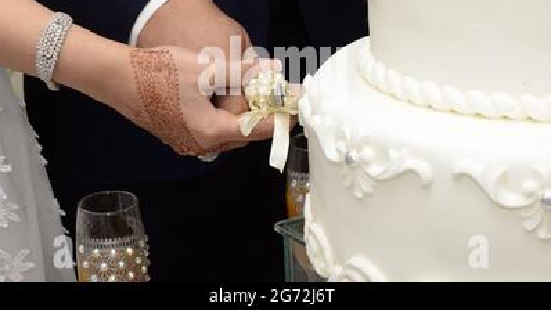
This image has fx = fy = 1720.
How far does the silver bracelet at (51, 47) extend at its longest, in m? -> 0.06 metres.
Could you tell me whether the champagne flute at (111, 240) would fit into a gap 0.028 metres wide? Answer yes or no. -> No.
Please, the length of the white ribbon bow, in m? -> 0.09 metres.
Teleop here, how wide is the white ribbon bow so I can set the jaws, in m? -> 0.05 metres.
